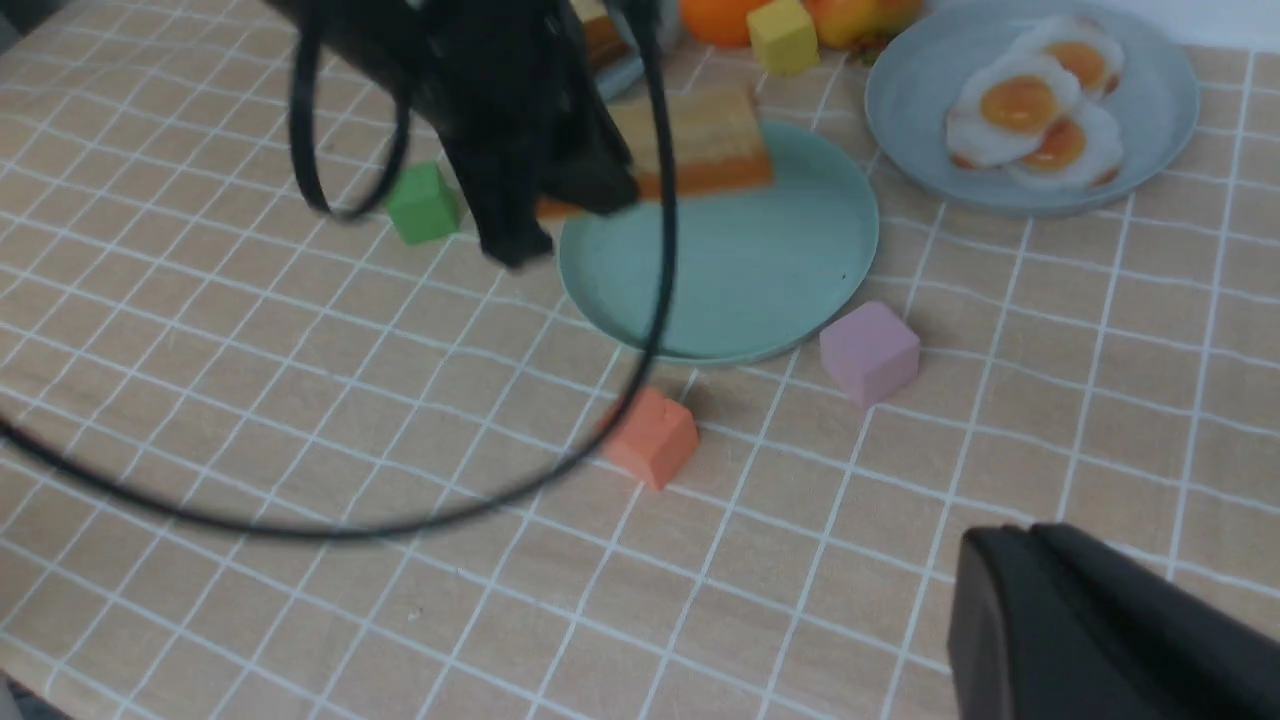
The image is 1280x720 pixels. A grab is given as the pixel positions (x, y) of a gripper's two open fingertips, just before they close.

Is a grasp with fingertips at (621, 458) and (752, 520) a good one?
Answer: No

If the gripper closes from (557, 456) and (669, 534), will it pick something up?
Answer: No

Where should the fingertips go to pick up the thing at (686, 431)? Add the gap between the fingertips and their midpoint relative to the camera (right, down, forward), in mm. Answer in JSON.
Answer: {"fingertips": [[604, 400], [701, 475]], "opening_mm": 71, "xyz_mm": [-4, 31, 466]}

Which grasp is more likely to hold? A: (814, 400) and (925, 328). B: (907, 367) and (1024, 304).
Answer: A

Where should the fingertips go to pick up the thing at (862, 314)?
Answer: [[810, 397], [926, 331]]

